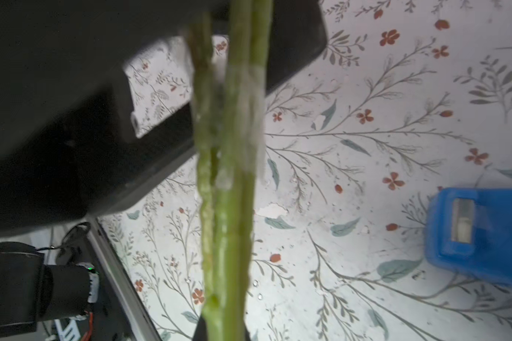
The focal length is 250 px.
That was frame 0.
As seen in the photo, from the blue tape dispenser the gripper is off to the left.
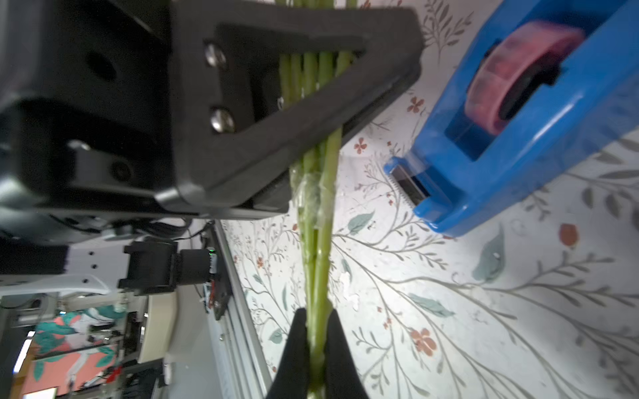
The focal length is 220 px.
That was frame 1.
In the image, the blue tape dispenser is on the right.
